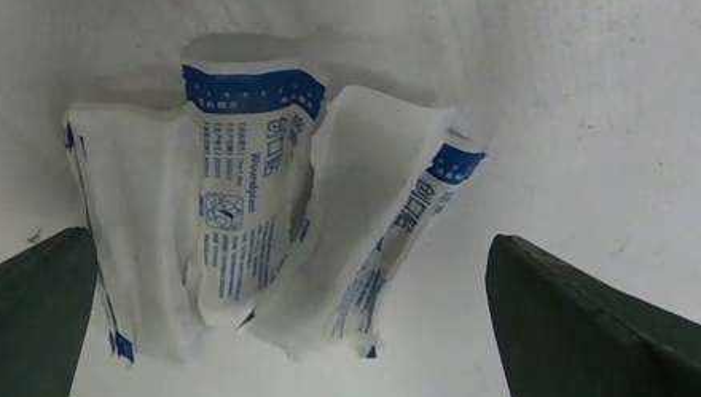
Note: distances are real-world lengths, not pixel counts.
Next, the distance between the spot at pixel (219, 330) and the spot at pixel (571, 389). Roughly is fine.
11 centimetres
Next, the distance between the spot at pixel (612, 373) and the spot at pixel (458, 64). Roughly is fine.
7 centimetres
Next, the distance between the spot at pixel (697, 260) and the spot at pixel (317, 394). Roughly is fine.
12 centimetres
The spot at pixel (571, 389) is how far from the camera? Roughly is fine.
11 centimetres
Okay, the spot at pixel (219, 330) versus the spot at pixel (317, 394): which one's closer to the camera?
the spot at pixel (219, 330)
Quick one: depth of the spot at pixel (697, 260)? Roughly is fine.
21 centimetres
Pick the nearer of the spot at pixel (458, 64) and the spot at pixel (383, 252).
the spot at pixel (458, 64)
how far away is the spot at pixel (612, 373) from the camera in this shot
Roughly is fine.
9 centimetres
